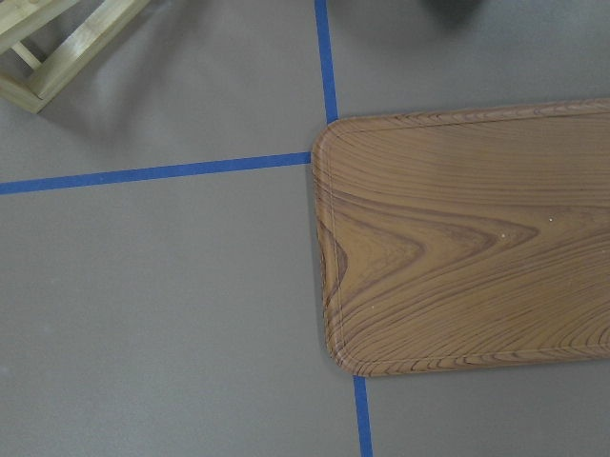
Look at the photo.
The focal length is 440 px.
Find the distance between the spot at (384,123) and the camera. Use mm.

374 mm

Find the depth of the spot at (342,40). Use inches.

15.2 in

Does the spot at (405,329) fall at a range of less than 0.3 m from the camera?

No

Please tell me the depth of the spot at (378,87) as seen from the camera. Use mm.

385 mm

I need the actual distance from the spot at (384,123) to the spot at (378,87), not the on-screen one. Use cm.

3.6 cm

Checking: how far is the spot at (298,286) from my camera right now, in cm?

38.0 cm

